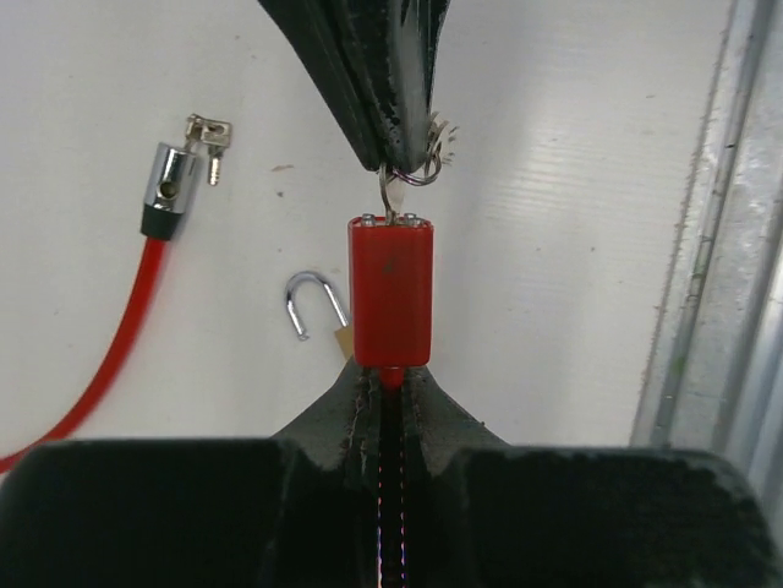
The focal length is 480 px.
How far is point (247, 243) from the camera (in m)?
0.317
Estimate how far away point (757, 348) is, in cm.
25.6
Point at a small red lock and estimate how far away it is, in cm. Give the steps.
Location: (389, 256)
Opposite edges: (351, 300), (431, 300)
Size in pixels = 431 - 351 = 80 px
Actual size ≈ 1.7 cm
Depth = focal length * actual size / size in pixels = 480 * 1.7 / 80 = 10.2 cm
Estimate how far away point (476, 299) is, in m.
0.286
